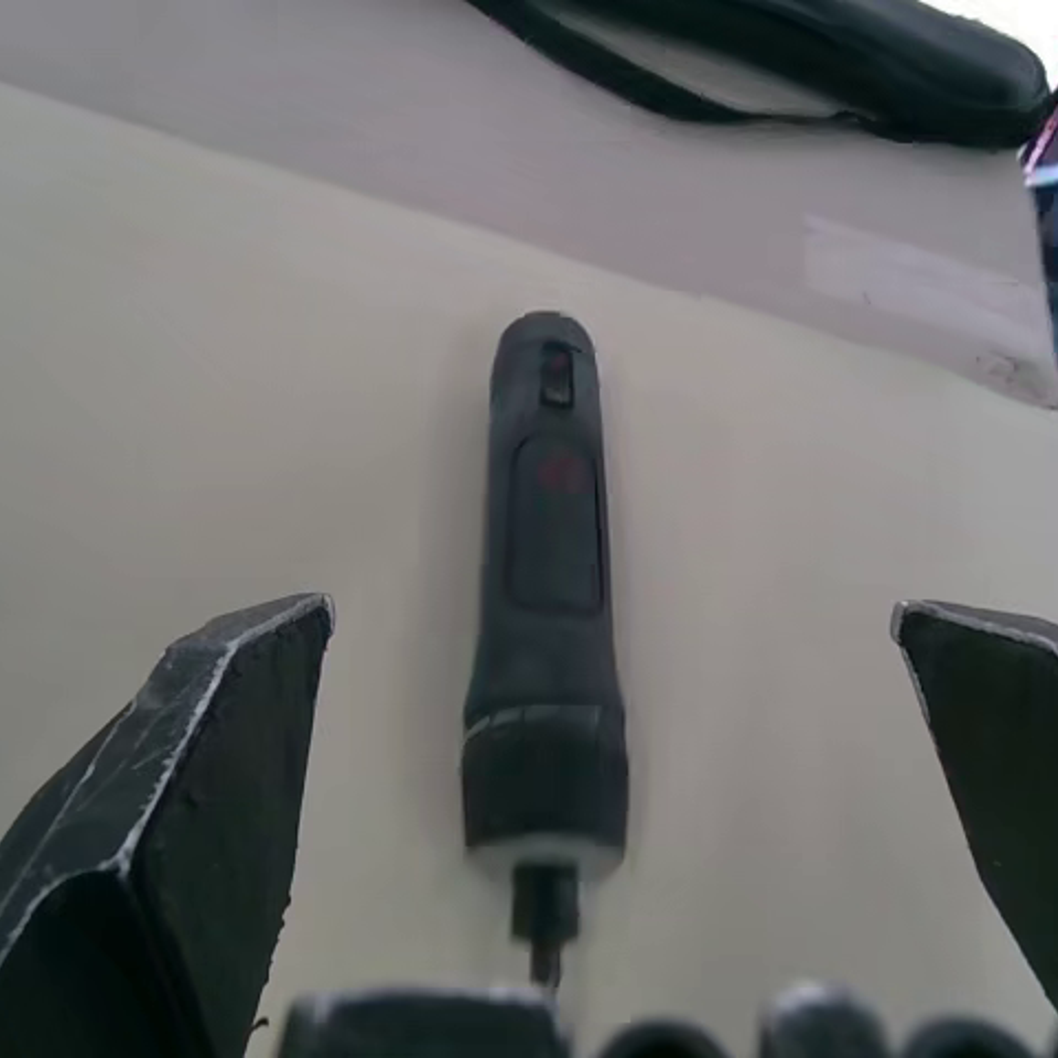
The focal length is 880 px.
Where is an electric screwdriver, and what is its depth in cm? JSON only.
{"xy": [543, 717], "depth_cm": 17.2}
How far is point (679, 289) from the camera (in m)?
0.334
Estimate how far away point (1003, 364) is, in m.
0.354
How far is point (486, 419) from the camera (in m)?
0.271
